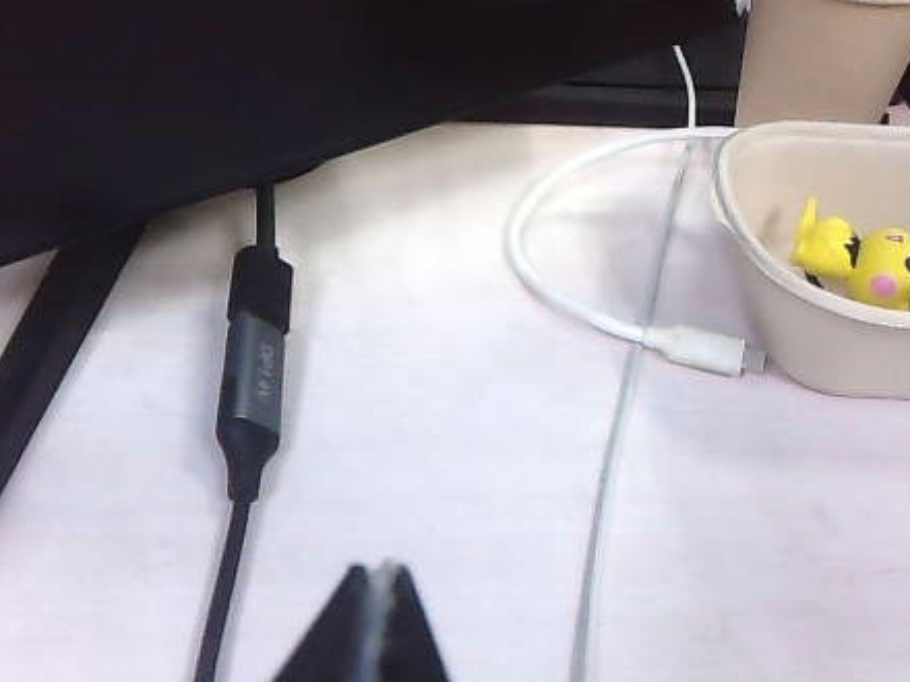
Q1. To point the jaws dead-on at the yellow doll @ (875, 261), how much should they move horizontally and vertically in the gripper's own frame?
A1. 5.7 inches right, 3.5 inches down.

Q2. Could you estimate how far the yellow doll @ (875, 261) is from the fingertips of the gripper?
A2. 10.7 inches.

